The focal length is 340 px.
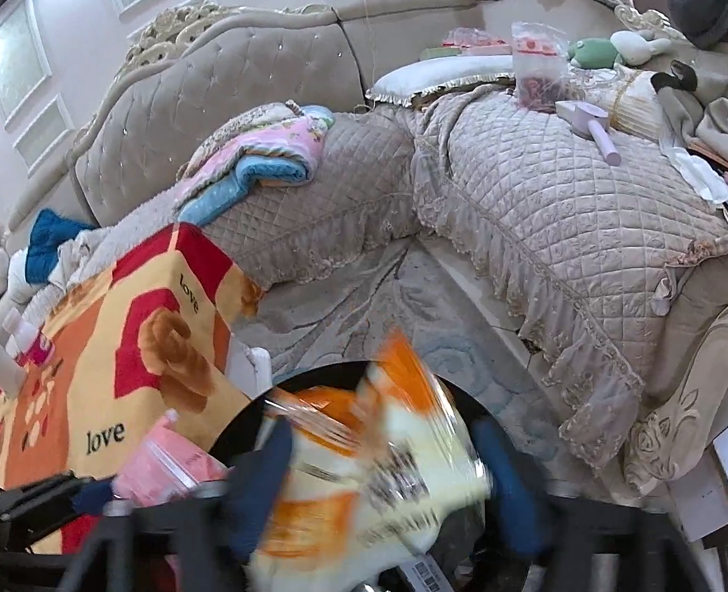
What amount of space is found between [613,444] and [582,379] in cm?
12.7

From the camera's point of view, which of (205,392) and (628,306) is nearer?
(205,392)

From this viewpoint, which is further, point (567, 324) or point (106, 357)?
point (567, 324)

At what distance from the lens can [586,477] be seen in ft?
1.52

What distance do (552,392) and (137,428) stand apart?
71.6 centimetres

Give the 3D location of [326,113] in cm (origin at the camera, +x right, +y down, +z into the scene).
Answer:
(-13.7, -65.8, 107.8)

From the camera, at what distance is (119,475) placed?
11.7cm

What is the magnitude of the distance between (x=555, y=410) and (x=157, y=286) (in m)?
0.73

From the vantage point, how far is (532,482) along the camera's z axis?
0.07 meters

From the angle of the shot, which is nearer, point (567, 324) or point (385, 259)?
point (567, 324)

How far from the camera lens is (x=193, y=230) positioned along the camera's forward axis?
1.619ft

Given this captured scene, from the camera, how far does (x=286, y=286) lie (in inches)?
44.04

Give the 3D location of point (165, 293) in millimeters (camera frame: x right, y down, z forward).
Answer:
(-234, -9, 349)

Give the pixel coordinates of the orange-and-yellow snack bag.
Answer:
(377, 472)

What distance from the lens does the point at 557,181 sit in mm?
474

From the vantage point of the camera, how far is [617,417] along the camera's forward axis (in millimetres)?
376

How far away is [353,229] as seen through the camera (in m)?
1.06

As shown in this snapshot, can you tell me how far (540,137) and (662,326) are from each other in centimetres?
44.3
